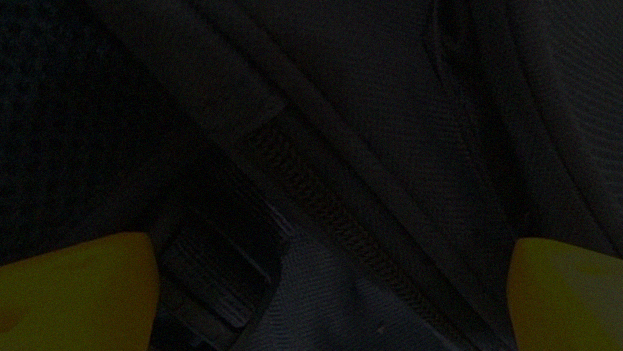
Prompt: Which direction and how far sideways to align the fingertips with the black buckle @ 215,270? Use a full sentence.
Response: Seen from the wrist camera, the black buckle @ 215,270 is offset from the fingertips by 2.2 cm left.

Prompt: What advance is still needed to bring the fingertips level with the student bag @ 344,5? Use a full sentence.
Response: Moving straight along its axis, the tool tip reaches the level of the student bag @ 344,5 after 2.3 cm.

